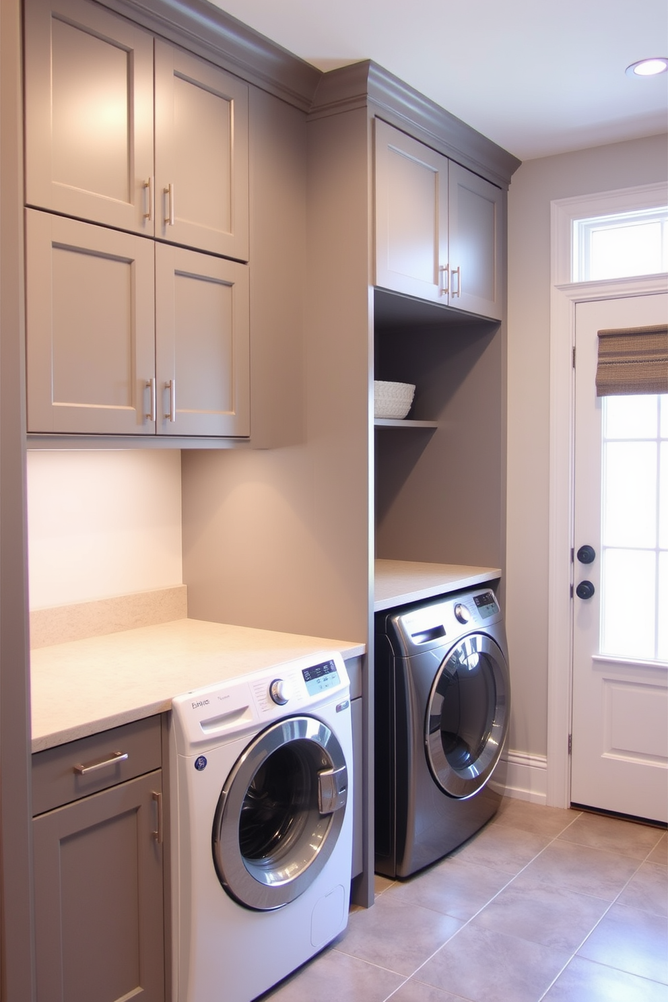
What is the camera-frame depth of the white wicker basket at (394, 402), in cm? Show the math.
Opposite edges: (373, 398), (413, 398)
Actual span across the view ≈ 15.2 cm
Span in the image = 413 − 373 = 40 px
Focal length ≈ 850 px
Depth = focal length × actual span ÷ span in the image = 850 × 15.2 ÷ 40 = 323.0 cm
